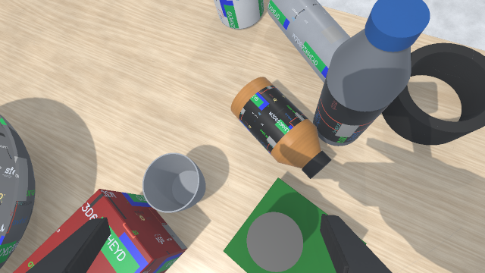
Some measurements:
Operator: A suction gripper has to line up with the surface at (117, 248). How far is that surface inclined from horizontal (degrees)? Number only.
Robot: 0
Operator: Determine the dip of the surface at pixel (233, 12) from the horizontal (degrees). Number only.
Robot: 90
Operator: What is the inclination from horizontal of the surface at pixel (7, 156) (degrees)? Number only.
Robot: 42
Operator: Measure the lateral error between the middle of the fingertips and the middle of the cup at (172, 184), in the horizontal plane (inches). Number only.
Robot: 3.7
